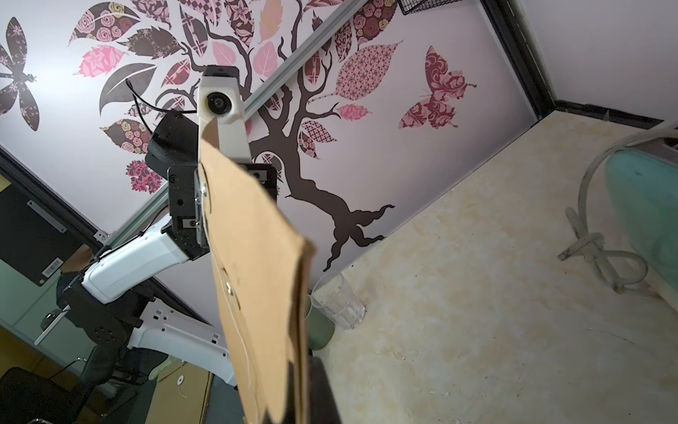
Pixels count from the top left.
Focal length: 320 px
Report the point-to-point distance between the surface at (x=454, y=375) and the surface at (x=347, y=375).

7.8 inches

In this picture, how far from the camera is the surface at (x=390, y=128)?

31.1 inches

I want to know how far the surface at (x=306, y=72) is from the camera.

27.6 inches

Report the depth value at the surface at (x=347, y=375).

24.2 inches

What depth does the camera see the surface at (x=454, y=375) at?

19.9 inches

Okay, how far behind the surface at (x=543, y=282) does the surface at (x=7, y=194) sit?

7.7 inches

